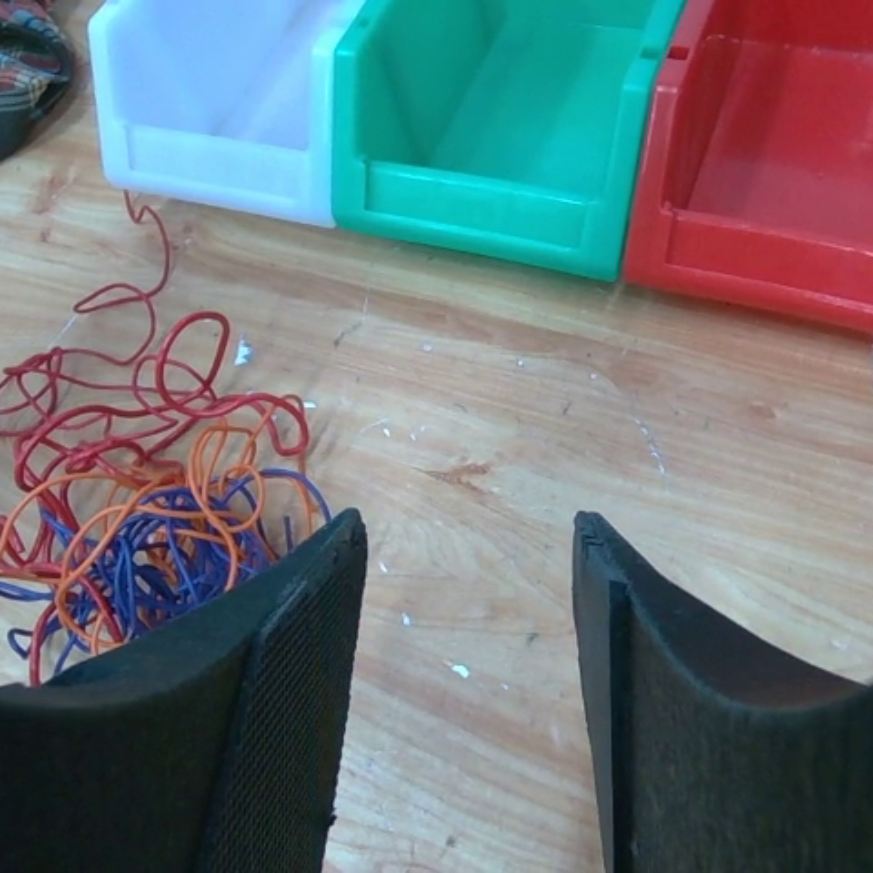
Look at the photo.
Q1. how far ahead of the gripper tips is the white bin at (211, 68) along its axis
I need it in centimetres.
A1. 30.4 centimetres ahead.

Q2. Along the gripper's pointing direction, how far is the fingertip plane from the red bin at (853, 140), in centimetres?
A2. The red bin at (853, 140) is 23.1 centimetres ahead.

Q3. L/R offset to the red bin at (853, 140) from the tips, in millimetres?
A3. About 157 millimetres right.

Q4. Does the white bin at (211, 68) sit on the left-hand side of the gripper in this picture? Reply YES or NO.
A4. YES

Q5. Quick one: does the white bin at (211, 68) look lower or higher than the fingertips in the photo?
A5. In the photo, the white bin at (211, 68) appears higher than the fingertips.

